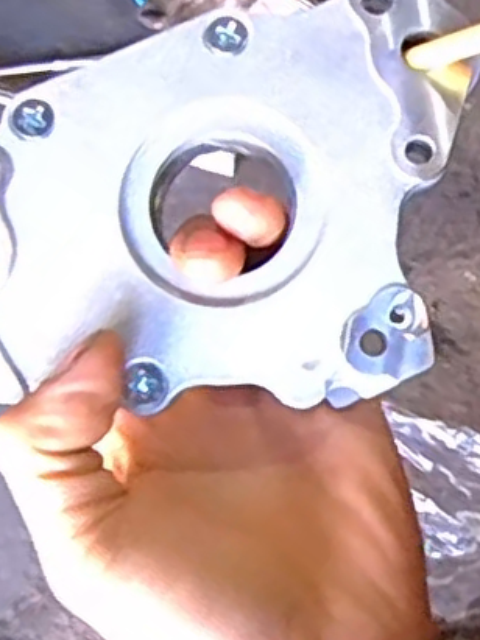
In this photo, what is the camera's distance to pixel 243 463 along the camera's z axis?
25.3 centimetres

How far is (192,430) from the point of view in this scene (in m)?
0.259

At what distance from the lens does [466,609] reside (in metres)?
0.643

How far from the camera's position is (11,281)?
0.244 metres

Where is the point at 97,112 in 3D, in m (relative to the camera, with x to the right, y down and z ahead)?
(-0.037, -0.055, 0.245)

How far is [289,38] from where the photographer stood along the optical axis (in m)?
0.240

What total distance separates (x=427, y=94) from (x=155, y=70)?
72 millimetres

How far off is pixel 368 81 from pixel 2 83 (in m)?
0.570

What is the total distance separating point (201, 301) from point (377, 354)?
0.047m

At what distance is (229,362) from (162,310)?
0.071 ft

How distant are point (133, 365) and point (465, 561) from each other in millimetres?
493

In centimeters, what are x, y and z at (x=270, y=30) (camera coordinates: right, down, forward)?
(0.8, -7.7, 24.0)

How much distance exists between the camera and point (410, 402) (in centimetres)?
72.8

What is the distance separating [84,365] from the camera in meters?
0.223

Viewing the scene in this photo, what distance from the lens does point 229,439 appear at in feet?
0.843

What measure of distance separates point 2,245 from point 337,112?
0.093 meters

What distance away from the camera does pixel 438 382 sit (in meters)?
0.732

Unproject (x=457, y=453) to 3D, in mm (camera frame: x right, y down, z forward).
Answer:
(154, 94, 650)
